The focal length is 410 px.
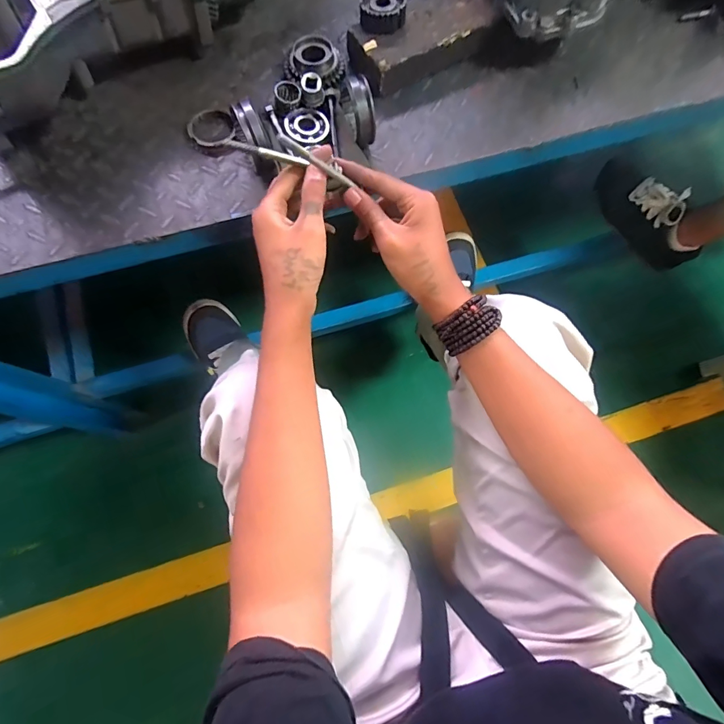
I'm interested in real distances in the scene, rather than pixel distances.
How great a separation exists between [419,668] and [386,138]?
1.994 feet

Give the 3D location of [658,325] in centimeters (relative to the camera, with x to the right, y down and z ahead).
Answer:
(88.5, -10.9, 122.3)

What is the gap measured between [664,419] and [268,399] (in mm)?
1156

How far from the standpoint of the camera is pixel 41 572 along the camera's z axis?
4.218ft

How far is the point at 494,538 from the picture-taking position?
45.8 centimetres

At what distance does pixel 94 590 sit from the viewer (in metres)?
1.337

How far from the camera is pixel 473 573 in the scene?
0.486m

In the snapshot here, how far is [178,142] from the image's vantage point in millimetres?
505

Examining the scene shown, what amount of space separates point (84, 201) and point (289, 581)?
1.545 feet

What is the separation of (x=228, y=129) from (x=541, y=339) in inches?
17.71

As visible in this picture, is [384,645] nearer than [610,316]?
Yes

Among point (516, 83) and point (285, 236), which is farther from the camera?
point (516, 83)

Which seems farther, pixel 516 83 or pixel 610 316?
pixel 610 316

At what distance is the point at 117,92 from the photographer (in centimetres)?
52.5

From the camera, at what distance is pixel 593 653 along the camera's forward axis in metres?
0.419

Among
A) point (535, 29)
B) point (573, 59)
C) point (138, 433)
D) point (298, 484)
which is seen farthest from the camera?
point (138, 433)

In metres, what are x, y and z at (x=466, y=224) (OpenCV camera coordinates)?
(0.318, -0.419, 1.253)

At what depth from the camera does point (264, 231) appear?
0.370 m

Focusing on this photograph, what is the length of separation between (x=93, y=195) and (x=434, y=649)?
63.7cm

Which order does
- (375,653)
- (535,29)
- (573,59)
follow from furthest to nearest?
(573,59), (535,29), (375,653)

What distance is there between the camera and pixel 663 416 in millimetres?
1096

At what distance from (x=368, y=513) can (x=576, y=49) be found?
65.8 cm

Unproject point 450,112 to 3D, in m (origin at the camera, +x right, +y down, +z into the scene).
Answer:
(0.116, -0.327, 0.537)
